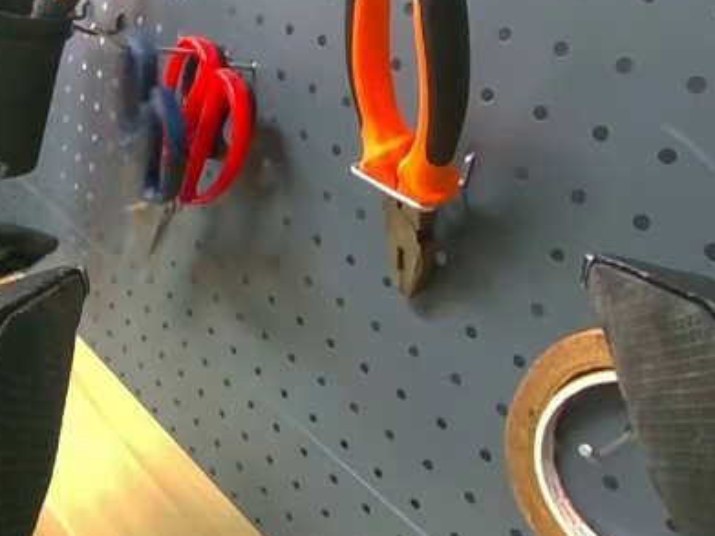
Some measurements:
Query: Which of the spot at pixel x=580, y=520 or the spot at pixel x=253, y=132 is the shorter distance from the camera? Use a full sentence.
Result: Looking at the spot at pixel x=580, y=520 and the spot at pixel x=253, y=132, the camera sits closer to the spot at pixel x=580, y=520.
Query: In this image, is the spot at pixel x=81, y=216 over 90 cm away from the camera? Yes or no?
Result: no
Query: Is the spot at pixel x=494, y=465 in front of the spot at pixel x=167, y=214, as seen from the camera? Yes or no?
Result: yes
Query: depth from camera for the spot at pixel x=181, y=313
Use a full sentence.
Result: Seen from the camera, the spot at pixel x=181, y=313 lies at a depth of 48.3 cm.
